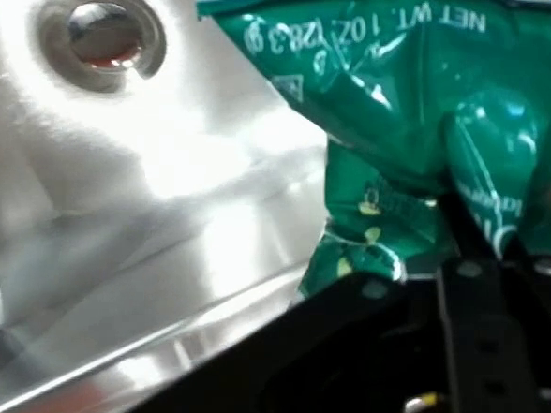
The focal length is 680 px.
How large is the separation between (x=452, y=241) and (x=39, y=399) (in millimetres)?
339

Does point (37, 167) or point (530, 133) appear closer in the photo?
point (530, 133)

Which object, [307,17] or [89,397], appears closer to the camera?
[307,17]

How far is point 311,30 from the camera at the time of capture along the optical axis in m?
0.134

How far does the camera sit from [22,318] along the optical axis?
1.537 ft

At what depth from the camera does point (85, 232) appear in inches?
17.89

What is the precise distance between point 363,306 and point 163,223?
33.8 centimetres

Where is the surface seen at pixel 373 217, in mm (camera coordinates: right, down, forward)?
(23, 3, 161)

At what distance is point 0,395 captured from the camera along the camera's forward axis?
16.76 inches

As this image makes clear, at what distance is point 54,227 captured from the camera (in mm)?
457

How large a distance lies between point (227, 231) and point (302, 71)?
0.290m

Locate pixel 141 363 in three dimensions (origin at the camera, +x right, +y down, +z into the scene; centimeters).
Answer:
(-7.5, 8.9, 40.7)

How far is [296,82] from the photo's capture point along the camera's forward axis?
13.8 centimetres

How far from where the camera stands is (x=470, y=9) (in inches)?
5.21

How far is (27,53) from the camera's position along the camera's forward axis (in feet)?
1.269

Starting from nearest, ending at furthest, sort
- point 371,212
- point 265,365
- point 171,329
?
1. point 265,365
2. point 371,212
3. point 171,329

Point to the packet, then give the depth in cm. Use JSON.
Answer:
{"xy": [386, 59], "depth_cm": 13.5}

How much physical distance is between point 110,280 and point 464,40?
354 millimetres
